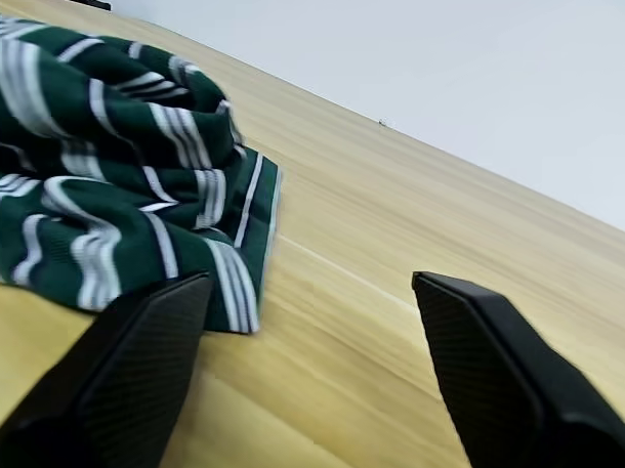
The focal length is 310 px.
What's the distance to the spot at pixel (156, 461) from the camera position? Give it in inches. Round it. I'd estimate 3 inches.
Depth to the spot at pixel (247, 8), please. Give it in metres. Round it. It's 0.62 metres away.
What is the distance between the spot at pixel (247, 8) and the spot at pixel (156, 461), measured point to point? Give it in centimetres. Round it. Roughly 74 centimetres in a straight line.
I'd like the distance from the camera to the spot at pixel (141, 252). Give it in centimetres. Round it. Somewhere near 10 centimetres.
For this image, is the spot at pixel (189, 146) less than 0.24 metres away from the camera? Yep.
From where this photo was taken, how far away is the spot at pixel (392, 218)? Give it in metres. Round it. The camera is 0.26 metres from the spot at pixel (392, 218).
